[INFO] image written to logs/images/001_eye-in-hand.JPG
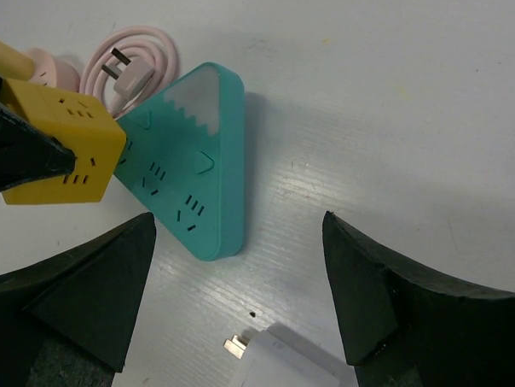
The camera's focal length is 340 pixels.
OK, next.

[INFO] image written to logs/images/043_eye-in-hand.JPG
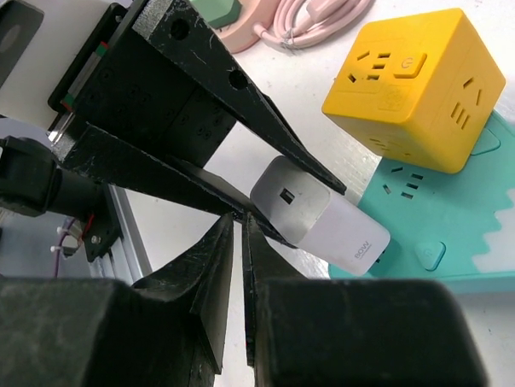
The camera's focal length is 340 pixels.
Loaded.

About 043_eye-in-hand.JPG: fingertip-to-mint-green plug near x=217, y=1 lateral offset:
1.2 inches to the left
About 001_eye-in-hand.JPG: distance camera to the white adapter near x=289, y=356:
7.9 inches
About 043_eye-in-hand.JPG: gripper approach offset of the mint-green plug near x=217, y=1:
11.4 inches
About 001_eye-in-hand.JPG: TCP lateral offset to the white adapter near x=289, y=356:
1.2 inches to the right
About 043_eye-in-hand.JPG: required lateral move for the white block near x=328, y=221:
Right
